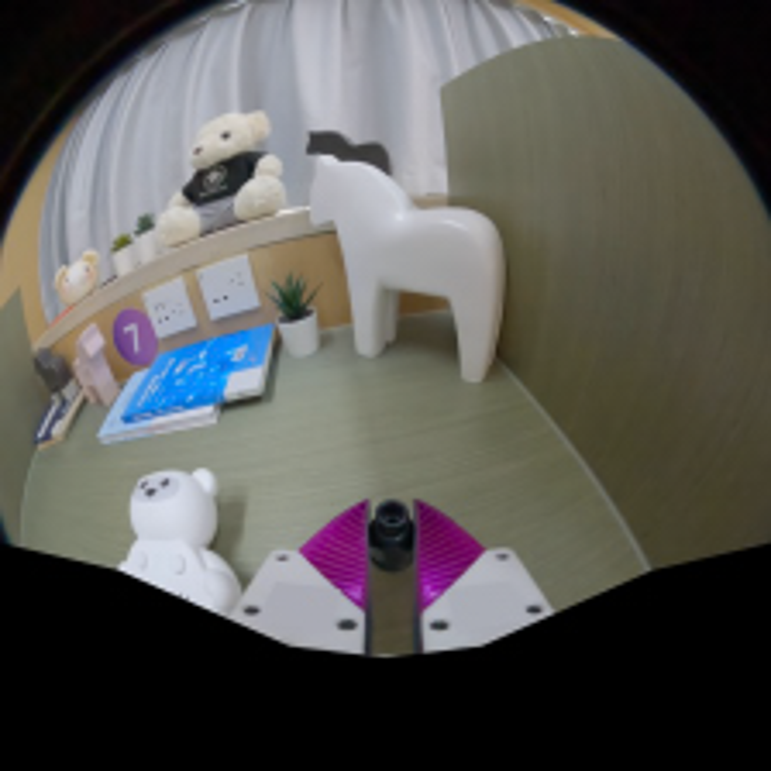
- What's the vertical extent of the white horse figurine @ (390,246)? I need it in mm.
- 234 mm
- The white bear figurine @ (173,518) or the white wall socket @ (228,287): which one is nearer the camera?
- the white bear figurine
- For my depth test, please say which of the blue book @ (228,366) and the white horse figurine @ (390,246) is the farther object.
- the blue book
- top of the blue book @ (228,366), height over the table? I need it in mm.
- 32 mm
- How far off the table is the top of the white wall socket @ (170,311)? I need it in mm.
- 138 mm
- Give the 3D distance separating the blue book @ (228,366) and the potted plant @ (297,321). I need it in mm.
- 112 mm
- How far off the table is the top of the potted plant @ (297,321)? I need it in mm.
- 100 mm
